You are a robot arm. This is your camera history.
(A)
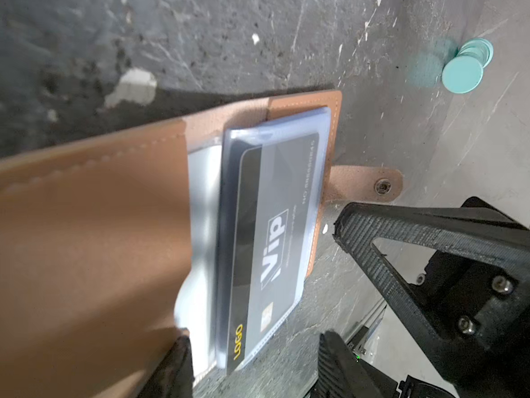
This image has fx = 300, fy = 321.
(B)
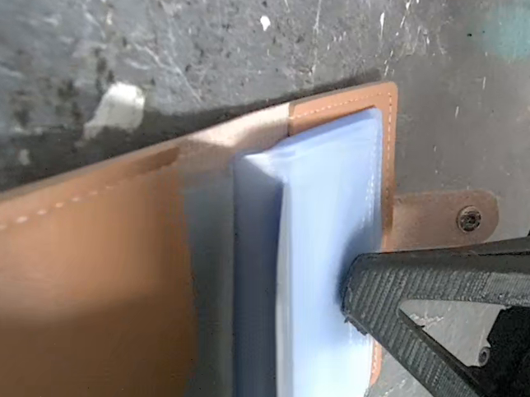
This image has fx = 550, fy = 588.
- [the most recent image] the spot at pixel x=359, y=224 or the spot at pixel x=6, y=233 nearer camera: The spot at pixel x=6, y=233
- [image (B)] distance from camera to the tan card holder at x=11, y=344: 76 millimetres
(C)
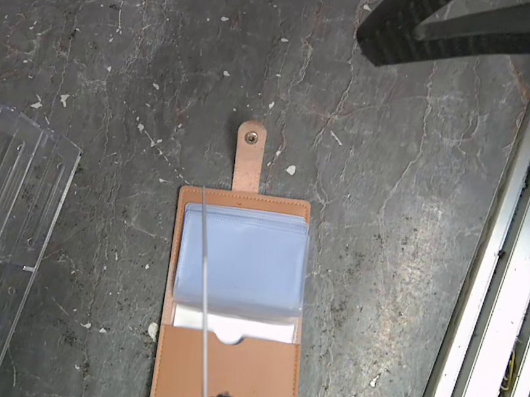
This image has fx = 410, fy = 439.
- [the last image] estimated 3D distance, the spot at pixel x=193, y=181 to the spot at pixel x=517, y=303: 260 millimetres
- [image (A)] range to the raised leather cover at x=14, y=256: 52 millimetres
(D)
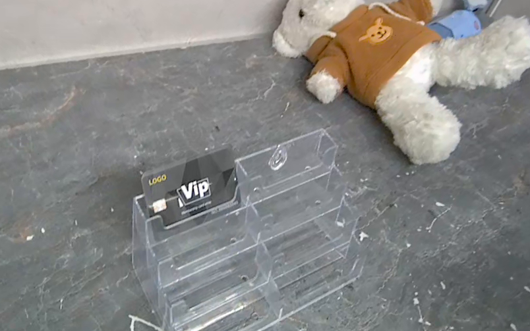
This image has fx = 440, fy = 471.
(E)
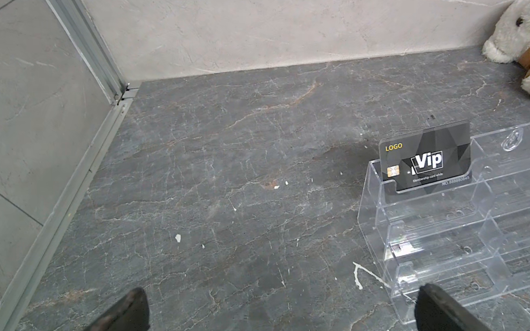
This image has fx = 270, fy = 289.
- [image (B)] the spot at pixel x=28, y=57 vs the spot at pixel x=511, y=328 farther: The spot at pixel x=511, y=328
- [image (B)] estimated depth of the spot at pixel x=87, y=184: 83 millimetres
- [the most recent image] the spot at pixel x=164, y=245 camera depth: 329 millimetres
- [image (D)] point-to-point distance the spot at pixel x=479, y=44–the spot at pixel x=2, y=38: 607 millimetres
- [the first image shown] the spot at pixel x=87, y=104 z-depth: 62 millimetres
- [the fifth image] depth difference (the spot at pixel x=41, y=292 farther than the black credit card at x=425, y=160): 82 millimetres
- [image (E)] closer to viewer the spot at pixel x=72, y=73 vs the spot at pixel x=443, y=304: The spot at pixel x=443, y=304
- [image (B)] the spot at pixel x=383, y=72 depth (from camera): 183 millimetres
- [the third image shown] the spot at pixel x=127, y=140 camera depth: 336 millimetres
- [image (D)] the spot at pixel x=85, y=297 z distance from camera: 382 millimetres
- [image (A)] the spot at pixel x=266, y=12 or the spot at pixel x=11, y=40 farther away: The spot at pixel x=266, y=12
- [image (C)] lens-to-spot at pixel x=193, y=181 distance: 334 millimetres
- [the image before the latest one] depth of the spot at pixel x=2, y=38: 542 millimetres
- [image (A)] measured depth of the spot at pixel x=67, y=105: 59 millimetres
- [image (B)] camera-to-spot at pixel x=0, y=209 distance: 72 millimetres
